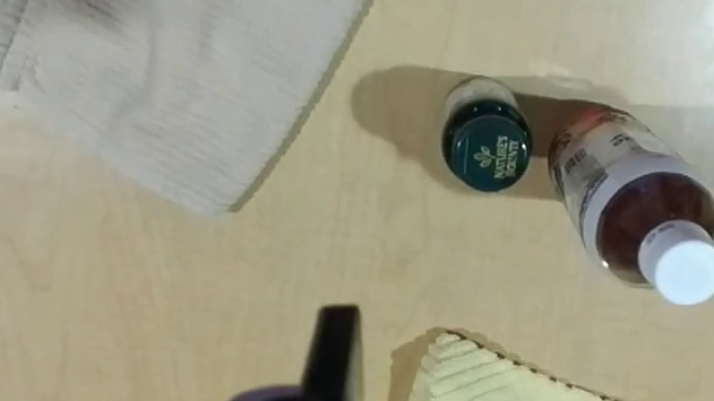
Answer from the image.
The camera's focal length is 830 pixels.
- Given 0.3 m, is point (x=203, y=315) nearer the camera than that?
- no
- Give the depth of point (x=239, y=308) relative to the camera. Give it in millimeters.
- 584 mm
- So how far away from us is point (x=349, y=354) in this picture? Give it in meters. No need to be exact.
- 0.14 m
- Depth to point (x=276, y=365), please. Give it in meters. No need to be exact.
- 0.60 m
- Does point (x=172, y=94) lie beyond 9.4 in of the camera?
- yes
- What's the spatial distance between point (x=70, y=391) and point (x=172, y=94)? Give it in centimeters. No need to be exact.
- 24 cm
